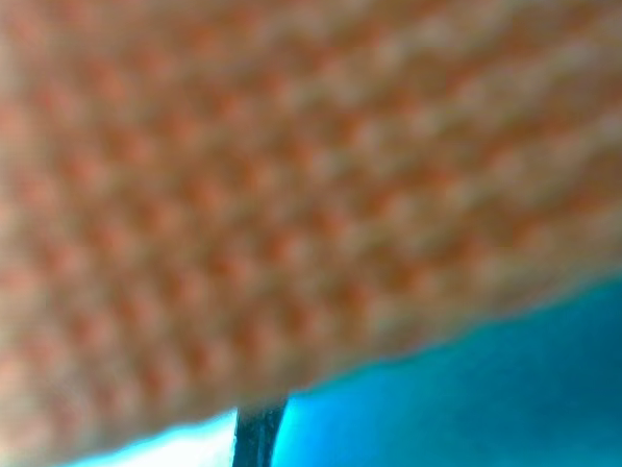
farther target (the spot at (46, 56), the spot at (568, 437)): The spot at (568, 437).
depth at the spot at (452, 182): 0.05 m.
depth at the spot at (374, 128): 0.05 m.
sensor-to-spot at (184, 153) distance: 0.05 m.
